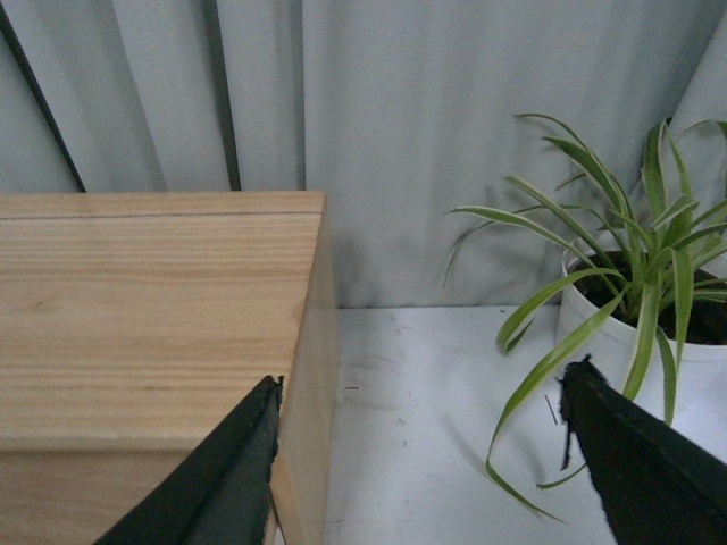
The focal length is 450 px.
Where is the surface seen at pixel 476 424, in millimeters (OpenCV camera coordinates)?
(117, 152, 470)

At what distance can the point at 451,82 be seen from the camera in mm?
418

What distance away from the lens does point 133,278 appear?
12.38 inches

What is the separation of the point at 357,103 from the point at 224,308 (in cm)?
24.7

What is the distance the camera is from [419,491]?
16.18 inches

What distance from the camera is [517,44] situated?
0.395 meters

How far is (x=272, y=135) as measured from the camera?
43.8cm

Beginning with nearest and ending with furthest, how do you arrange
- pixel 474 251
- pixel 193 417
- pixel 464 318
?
pixel 193 417 < pixel 474 251 < pixel 464 318

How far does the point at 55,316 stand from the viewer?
282 millimetres

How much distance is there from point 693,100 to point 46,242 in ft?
1.873

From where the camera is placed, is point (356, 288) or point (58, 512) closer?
point (58, 512)

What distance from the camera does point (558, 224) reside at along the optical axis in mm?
494

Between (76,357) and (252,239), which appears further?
(252,239)

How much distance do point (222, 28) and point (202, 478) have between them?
1.326 feet

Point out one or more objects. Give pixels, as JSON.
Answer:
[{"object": "white pot", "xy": [636, 308]}]

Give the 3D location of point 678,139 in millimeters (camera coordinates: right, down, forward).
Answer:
(301, -133, 428)

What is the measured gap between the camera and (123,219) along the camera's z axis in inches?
15.36

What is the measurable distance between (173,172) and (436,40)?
284mm
